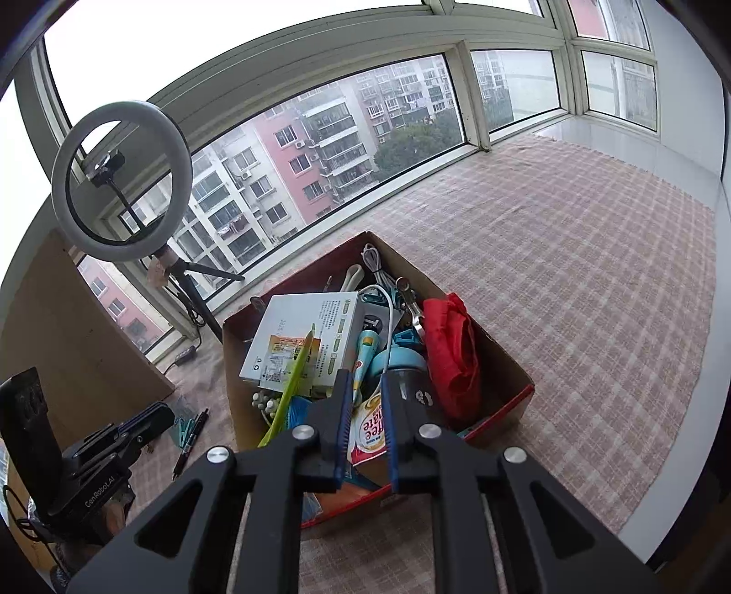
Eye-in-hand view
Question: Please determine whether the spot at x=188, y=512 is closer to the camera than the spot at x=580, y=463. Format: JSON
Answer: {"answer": true}

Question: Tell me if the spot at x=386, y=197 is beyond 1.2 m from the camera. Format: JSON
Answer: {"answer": false}

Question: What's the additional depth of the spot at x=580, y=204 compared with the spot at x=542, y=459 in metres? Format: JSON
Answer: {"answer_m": 0.201}

